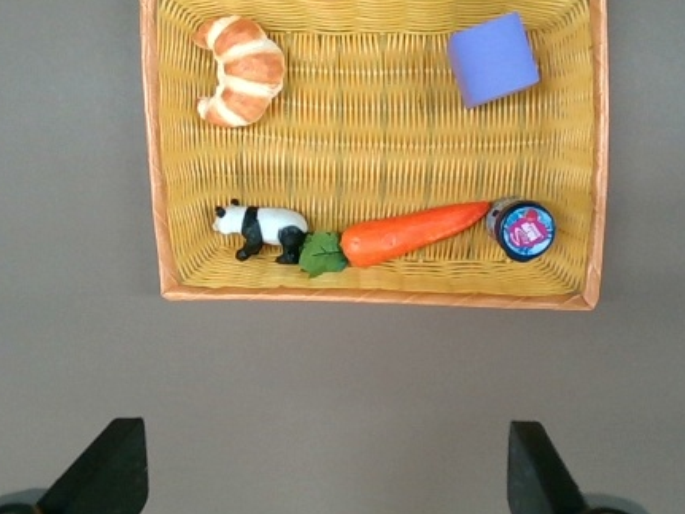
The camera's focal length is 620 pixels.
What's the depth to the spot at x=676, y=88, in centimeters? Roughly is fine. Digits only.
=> 55
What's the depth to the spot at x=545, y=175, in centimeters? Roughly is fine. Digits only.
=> 56
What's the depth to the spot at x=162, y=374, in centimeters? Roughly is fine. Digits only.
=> 64
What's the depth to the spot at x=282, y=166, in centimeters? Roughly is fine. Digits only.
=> 59
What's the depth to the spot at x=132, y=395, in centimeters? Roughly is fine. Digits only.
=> 65
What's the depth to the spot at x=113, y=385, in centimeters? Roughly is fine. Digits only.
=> 65
